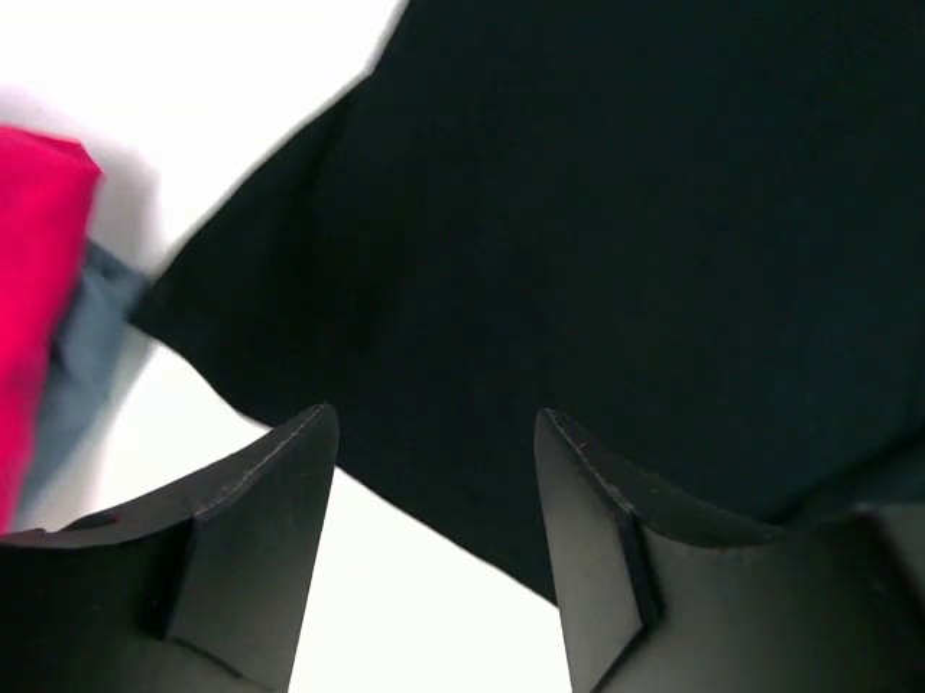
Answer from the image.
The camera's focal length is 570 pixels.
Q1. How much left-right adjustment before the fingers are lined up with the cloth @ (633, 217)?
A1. Right by 8 cm

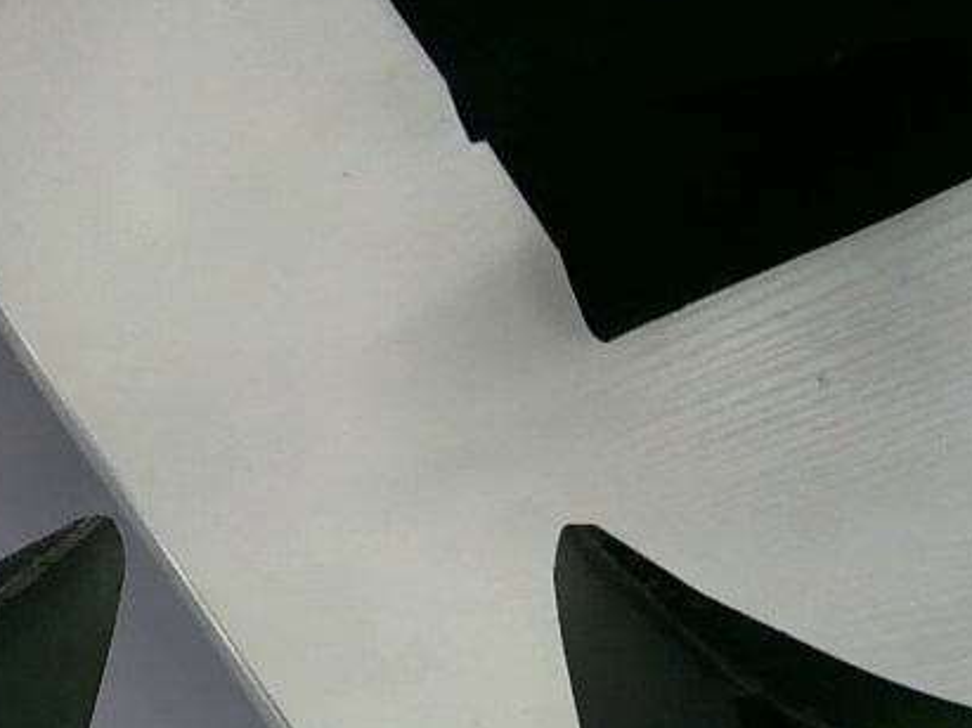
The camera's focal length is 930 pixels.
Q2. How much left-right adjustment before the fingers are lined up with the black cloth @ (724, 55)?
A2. Right by 8 cm

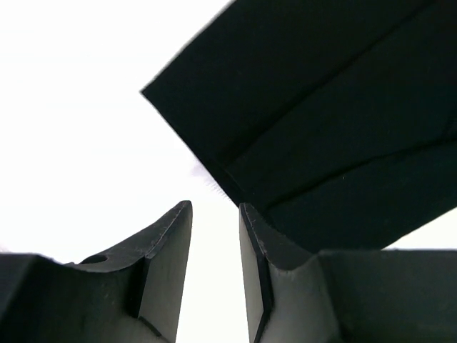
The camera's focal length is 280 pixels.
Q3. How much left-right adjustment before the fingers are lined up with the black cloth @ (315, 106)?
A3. Right by 8 cm

